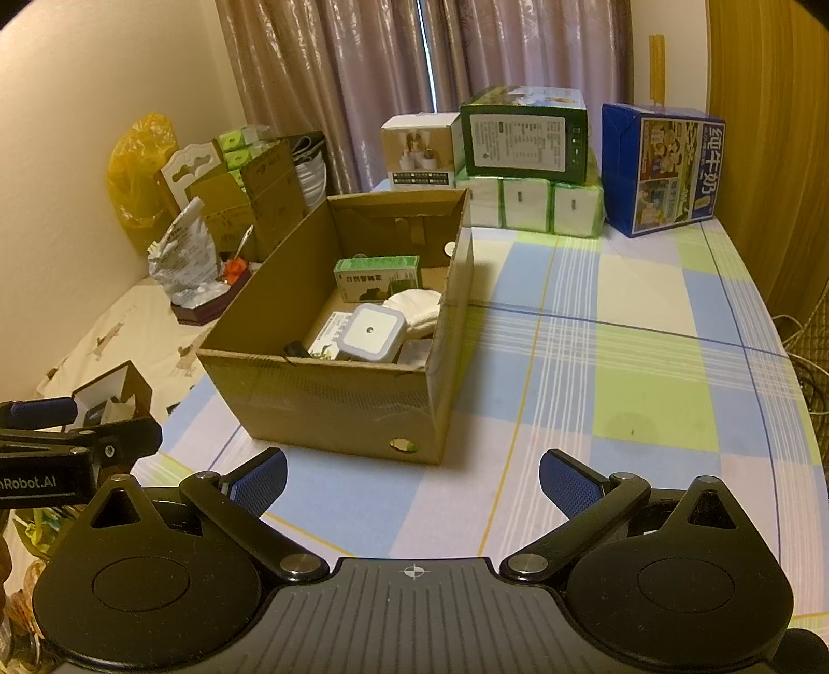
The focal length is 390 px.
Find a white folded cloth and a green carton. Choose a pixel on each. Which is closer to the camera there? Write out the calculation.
White folded cloth: at (415, 310), depth ≈ 44.9 cm
Green carton: at (377, 278), depth ≈ 51.6 cm
Compare the depths: 44.9 < 51.6
Closer: white folded cloth
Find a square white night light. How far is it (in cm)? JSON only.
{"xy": [371, 332], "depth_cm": 41.9}
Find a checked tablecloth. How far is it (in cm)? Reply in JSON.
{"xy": [596, 374], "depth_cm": 40.3}
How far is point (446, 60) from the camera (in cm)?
121.7
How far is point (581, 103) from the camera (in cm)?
48.9
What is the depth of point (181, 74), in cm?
128.0
